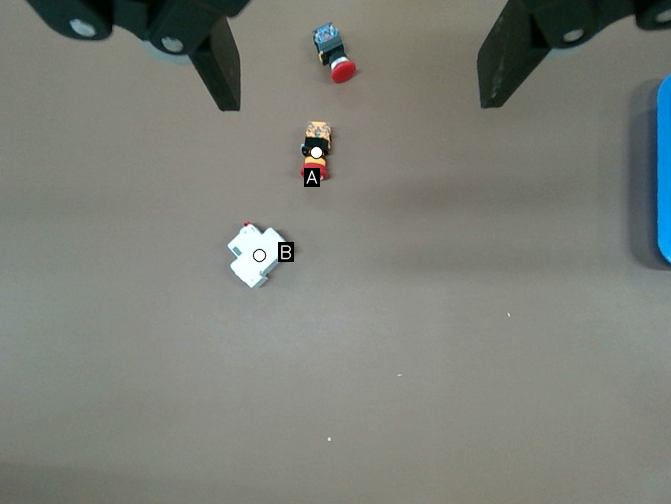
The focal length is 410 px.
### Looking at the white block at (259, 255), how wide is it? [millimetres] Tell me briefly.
79 millimetres

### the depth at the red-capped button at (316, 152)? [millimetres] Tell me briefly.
Roughly 564 millimetres from the viewpoint.

